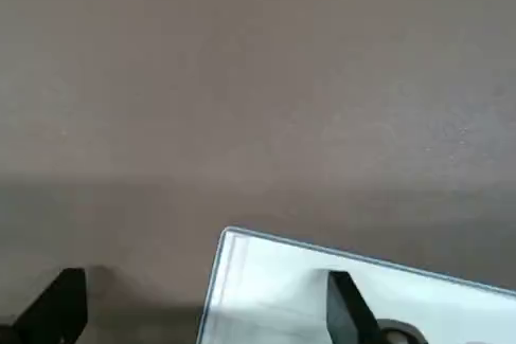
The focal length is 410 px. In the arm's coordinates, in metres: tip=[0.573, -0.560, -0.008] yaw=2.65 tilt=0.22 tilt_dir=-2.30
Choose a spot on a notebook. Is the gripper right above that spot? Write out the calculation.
Notebook: at (263, 335)
Going straight down, the gripper lands at: (209, 275)
Offset right in the picture ≈ 0.019 m
Offset up in the picture ≈ -0.018 m
Picture right, in the arm's axes = (cos(yaw), sin(yaw)) = (cos(2.65), sin(2.65)) = (-0.882, 0.472)
Picture up, in the arm's axes = (-sin(yaw), cos(yaw)) = (-0.472, -0.882)
Move = offset right × picture right + offset up × picture up = 0.019 × (-0.882, 0.472) + (-0.018) × (-0.472, -0.882) = (-0.008, 0.025) m
New position = tip + move = (0.573, -0.560) + (-0.008, 0.025) = (0.565, -0.535) m
Distance to move = √((-0.008)² + 0.025²) = 0.026 m
Lined up (within 0.02 m)? 0.026 ≥ 0.02, so no
